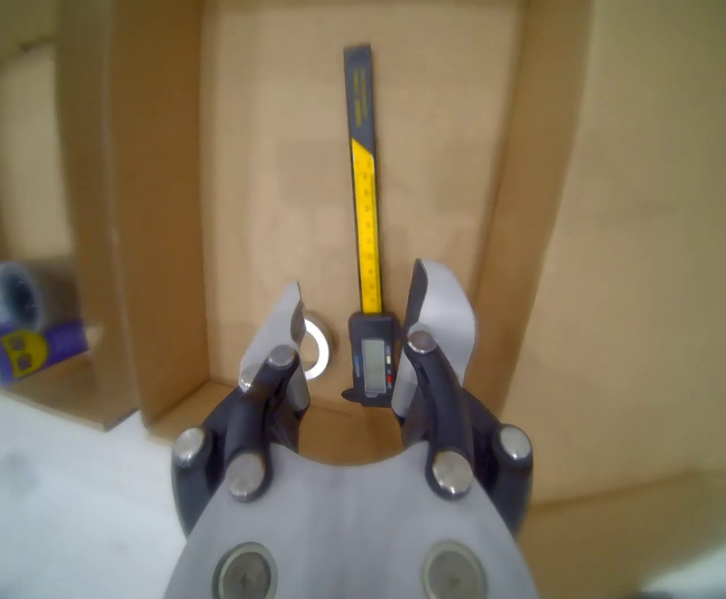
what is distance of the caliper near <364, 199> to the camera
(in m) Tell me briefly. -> Estimated at 0.166 m.
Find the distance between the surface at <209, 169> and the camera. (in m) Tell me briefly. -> 0.192 m, roughly.
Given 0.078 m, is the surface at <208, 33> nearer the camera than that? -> no
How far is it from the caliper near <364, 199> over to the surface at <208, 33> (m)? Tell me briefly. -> Roughly 0.155 m.
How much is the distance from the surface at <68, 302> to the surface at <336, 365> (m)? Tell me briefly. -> About 0.195 m apart.
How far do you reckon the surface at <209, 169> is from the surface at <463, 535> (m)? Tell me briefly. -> Best guess: 0.232 m.
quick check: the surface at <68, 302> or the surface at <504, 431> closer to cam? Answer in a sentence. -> The surface at <504, 431> is closer.
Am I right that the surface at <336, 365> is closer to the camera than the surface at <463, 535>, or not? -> no
